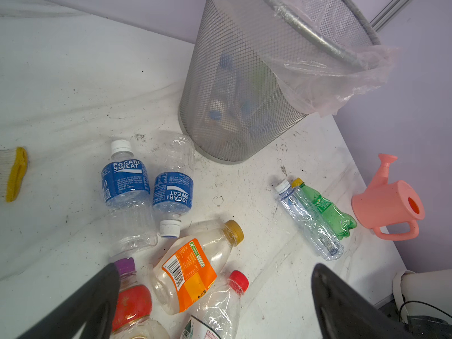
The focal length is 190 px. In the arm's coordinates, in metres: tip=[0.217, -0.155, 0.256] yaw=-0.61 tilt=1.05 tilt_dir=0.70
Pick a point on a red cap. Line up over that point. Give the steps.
Red cap: at (238, 281)
Spot straight below the gripper: (151, 282)
Error right in the image: about 0.131 m
Error up in the image: about 0.001 m
Image right, in the arm's axes = (cos(yaw), sin(yaw)) = (cos(-0.61), sin(-0.61)) = (0.820, -0.573)
Image up, in the arm's axes = (-sin(yaw), cos(yaw)) = (0.573, 0.820)
Move = error right * image right + error up * image up = 0.131 * (0.820, -0.573) + 0.001 * (0.573, 0.820) = (0.108, -0.074) m
New position = tip + move = (0.217, -0.155) + (0.108, -0.074) = (0.325, -0.229) m
Length of the move = sqrt(0.108^2 + (-0.074)^2) = 0.131 m
Lined up before the move (within 0.02 m)? 0.131 >= 0.02, so no
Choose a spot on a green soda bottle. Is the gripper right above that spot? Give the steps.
Green soda bottle: at (342, 223)
Spot straight below the gripper: (151, 282)
Error right in the image: about 0.373 m
Error up in the image: about 0.103 m
Image right, in the arm's axes = (cos(yaw), sin(yaw)) = (cos(-0.61), sin(-0.61)) = (0.820, -0.573)
Image up, in the arm's axes = (-sin(yaw), cos(yaw)) = (0.573, 0.820)
Move = error right * image right + error up * image up = 0.373 * (0.820, -0.573) + 0.103 * (0.573, 0.820) = (0.365, -0.129) m
New position = tip + move = (0.217, -0.155) + (0.365, -0.129) = (0.582, -0.284) m
Length of the move = sqrt(0.365^2 + (-0.129)^2) = 0.387 m
Lined up (within 0.02 m)? 0.387 >= 0.02, so no
